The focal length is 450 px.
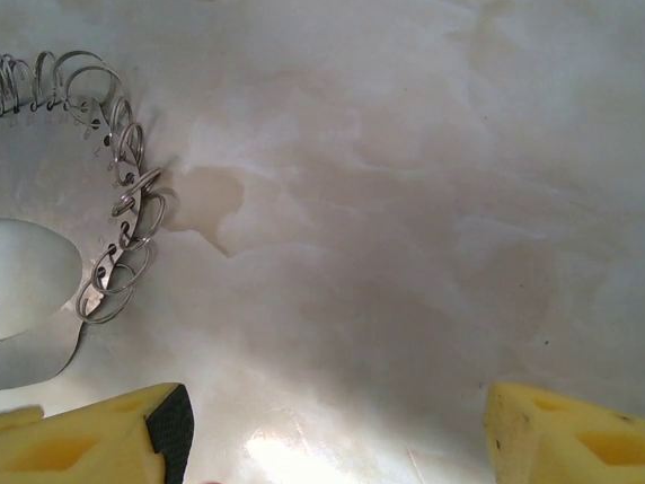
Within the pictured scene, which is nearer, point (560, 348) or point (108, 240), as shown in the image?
point (560, 348)

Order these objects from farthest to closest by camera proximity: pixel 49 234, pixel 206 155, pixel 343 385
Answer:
pixel 49 234
pixel 206 155
pixel 343 385

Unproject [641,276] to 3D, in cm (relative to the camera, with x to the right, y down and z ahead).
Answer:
(7.8, 0.9, 10.6)

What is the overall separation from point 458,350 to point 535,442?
48 millimetres

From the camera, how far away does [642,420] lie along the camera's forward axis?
0.071 m

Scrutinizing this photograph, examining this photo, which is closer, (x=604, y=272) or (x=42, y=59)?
(x=604, y=272)

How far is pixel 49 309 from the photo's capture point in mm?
175

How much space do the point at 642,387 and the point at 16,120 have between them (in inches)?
9.62

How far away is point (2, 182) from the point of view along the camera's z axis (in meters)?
0.192

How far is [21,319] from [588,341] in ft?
0.655

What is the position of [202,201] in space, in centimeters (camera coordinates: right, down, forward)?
(-4.1, -1.4, 15.4)

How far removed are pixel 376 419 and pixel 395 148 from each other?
79 mm

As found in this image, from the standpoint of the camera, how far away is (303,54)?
14.6cm

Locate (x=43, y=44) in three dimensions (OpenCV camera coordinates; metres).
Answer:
(-0.121, -0.086, 0.193)

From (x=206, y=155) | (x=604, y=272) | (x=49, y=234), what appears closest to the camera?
(x=604, y=272)

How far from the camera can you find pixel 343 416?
129 mm

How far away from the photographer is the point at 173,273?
156 millimetres

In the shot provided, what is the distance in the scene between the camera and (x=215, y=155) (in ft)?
0.507

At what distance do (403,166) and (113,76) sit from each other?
0.407ft

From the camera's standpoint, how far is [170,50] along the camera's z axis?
167 mm

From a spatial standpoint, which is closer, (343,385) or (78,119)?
(343,385)

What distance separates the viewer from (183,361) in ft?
0.493

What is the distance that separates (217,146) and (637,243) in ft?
0.423
